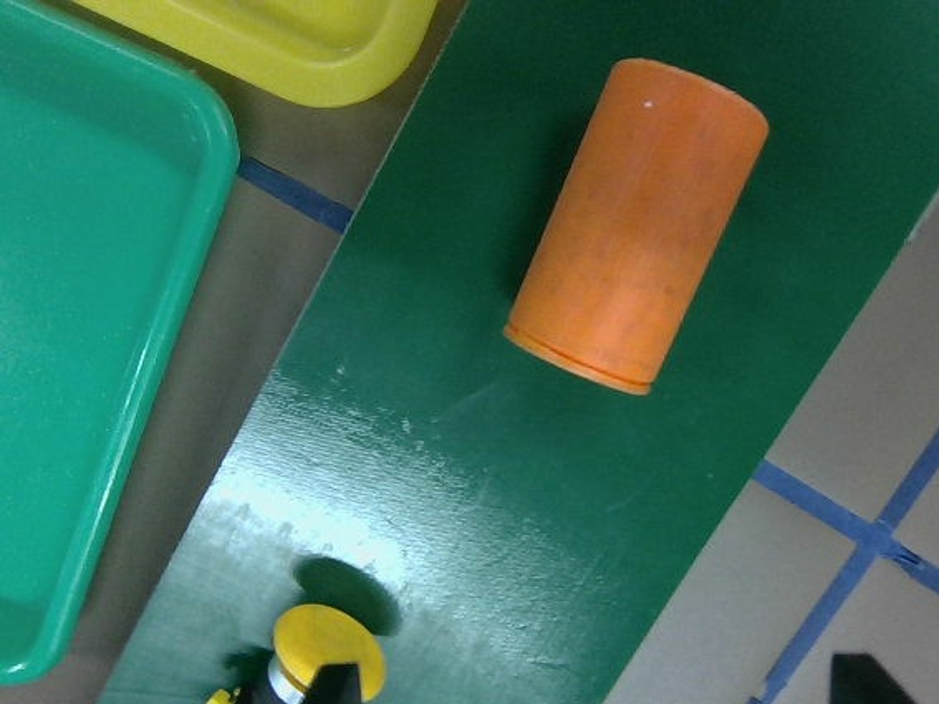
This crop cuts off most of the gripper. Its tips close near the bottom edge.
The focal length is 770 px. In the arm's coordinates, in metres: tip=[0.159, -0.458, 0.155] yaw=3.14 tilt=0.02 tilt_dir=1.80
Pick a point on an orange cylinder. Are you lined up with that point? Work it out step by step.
Orange cylinder: pixel (638, 222)
Spot straight below the gripper: (568, 535)
Error right in the image ≈ 0.018 m
Error up in the image ≈ 0.096 m
Image right, in the arm's axes = (cos(yaw), sin(yaw)) = (cos(3.14), sin(3.14)) = (-1.000, 0.002)
Image up, in the arm's axes = (-sin(yaw), cos(yaw)) = (-0.002, -1.000)
Move = error right · image right + error up · image up = 0.018 · (-1.000, 0.002) + 0.096 · (-0.002, -1.000) = (-0.018, -0.096) m
Goal = tip + move = (0.159, -0.458) + (-0.018, -0.096) = (0.141, -0.554) m
Distance to move = √((-0.018)² + (-0.096)²) = 0.098 m
Lined up (within 0.02 m)? 0.098 ≥ 0.02, so no
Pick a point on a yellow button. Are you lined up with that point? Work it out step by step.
Yellow button: pixel (318, 640)
Spot straight below the gripper: (568, 535)
Error right in the image ≈ -0.082 m
Error up in the image ≈ -0.031 m
Image right, in the arm's axes = (cos(yaw), sin(yaw)) = (cos(3.14), sin(3.14)) = (-1.000, 0.002)
Image up, in the arm's axes = (-sin(yaw), cos(yaw)) = (-0.002, -1.000)
Move = error right · image right + error up · image up = -0.082 · (-1.000, 0.002) + (-0.031) · (-0.002, -1.000) = (0.082, 0.031) m
Goal = tip + move = (0.159, -0.458) + (0.082, 0.031) = (0.241, -0.427) m
Distance to move = √(0.082² + 0.031²) = 0.088 m
Lined up (within 0.02 m)? 0.088 ≥ 0.02, so no
